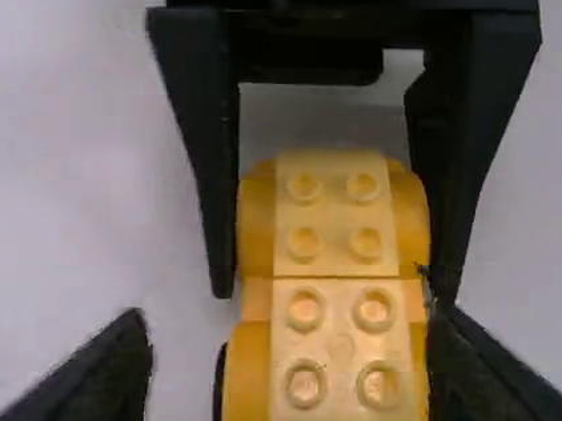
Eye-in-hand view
what depth is the paler yellow block near (324,377) at
A rough figure will do. Tell me briefly.

The camera is 11 cm from the paler yellow block near (324,377).

In the image from the wrist camera, what shift lines the gripper up on the paler yellow block near (324,377)? A rough figure will do. Tell me briefly.

Shift 1 cm right and 2 cm down.

